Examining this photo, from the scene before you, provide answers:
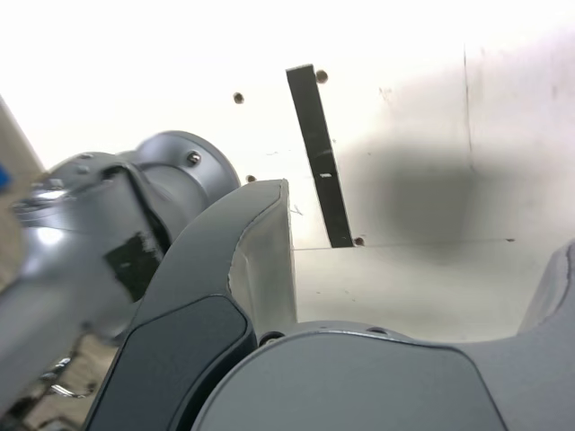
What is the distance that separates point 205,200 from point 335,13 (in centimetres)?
16.5

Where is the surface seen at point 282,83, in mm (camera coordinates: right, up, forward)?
(-2, 93, 246)

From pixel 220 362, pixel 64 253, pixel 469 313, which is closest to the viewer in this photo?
pixel 220 362

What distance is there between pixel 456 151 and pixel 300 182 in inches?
4.54

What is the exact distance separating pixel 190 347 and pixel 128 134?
285 millimetres

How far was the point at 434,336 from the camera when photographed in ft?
1.07

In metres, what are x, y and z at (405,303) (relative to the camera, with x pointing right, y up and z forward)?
(0.109, -0.080, 0.316)

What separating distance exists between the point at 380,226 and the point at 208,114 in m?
0.16

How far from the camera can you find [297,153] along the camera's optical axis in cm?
27.0

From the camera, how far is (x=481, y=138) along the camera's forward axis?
22.8 cm

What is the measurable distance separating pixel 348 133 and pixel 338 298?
0.16m

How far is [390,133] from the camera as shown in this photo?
0.797 ft

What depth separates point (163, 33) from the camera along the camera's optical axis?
0.25 m

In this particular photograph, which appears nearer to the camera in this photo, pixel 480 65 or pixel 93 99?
pixel 480 65

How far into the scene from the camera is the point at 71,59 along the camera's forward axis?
28.3 centimetres

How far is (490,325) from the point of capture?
0.991 ft

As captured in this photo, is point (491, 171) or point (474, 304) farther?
point (474, 304)

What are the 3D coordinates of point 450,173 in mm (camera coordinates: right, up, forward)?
(117, 30, 246)

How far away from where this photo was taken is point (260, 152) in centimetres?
27.8

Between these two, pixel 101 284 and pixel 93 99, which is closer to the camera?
pixel 101 284

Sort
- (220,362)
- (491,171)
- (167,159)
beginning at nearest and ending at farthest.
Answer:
(220,362), (491,171), (167,159)

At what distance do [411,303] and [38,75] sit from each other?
0.38m

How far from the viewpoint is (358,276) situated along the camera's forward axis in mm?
315
